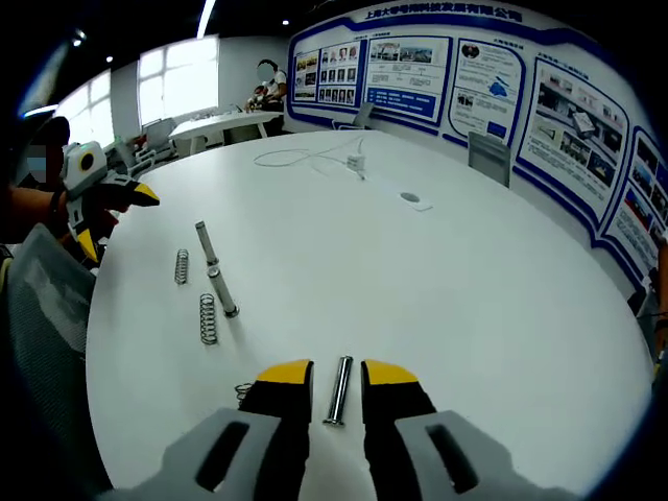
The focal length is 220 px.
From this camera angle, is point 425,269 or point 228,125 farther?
point 228,125

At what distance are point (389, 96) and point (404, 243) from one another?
2.554 meters

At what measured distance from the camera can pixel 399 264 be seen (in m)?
0.266

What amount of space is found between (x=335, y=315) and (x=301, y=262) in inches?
3.22

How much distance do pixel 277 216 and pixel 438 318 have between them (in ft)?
0.869

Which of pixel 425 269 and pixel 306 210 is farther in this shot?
pixel 306 210

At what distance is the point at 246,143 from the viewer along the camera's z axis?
713 millimetres

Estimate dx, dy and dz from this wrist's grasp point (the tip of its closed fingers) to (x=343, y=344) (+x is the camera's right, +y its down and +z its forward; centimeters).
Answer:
(0.1, 1.4, 5.7)

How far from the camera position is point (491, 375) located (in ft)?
0.510

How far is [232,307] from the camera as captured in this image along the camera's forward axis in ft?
0.617

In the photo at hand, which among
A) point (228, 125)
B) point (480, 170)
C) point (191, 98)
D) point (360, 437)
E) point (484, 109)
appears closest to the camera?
point (360, 437)

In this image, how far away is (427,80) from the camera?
60.51 inches

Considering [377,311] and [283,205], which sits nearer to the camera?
[377,311]

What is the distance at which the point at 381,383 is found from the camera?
0.077 metres

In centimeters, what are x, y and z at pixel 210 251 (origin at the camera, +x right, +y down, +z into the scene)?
(-15.0, -0.9, 22.8)

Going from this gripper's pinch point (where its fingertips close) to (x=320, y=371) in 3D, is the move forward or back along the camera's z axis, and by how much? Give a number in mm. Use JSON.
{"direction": "forward", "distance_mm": 37}

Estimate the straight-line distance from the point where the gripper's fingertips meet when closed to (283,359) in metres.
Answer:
0.069

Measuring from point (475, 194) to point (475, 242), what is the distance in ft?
0.885

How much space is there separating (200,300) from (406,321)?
212 mm

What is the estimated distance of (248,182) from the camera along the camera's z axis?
426mm

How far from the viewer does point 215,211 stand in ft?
1.091

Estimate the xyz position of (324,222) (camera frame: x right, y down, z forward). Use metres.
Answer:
(-0.021, -0.052, 0.321)

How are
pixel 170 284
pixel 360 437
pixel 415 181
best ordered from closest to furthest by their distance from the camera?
pixel 360 437, pixel 170 284, pixel 415 181

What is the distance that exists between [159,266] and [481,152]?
148.7 cm

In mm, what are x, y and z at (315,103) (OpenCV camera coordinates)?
(-382, -2637, 3082)

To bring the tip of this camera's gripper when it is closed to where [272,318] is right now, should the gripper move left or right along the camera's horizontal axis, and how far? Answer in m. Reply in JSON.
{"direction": "left", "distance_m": 0.065}

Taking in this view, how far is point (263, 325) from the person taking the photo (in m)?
0.189
